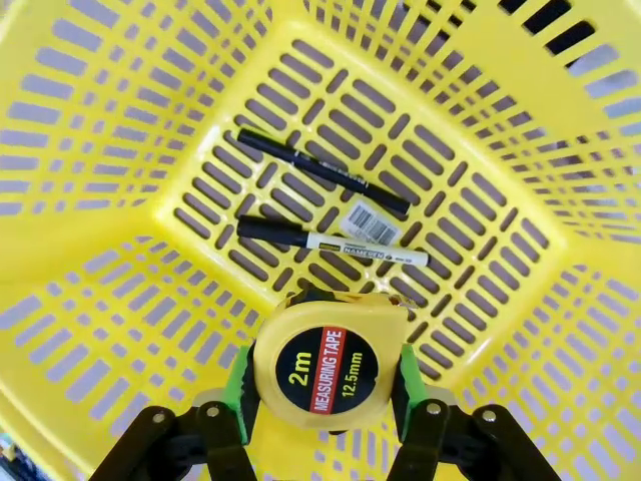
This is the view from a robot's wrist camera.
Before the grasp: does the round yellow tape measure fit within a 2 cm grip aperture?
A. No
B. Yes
A
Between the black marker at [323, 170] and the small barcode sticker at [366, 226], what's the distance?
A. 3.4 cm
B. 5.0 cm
B
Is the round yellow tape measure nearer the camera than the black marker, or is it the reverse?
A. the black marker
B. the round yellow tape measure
B
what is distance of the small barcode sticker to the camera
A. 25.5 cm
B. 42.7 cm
A
